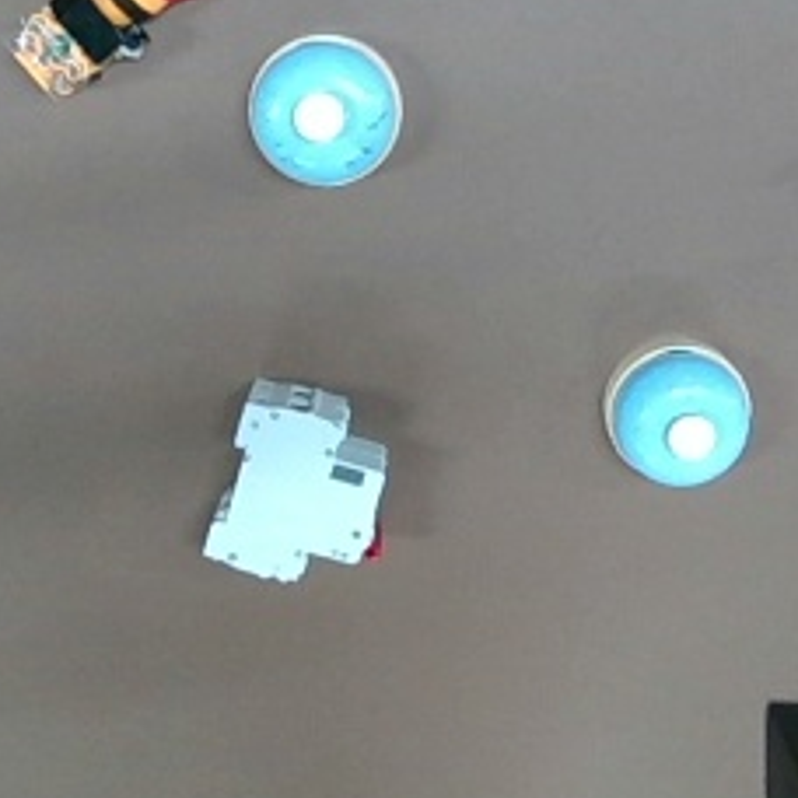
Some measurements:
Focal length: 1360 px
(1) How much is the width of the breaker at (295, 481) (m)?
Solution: 0.064 meters
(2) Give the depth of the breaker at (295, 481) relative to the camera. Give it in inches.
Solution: 22.8 inches
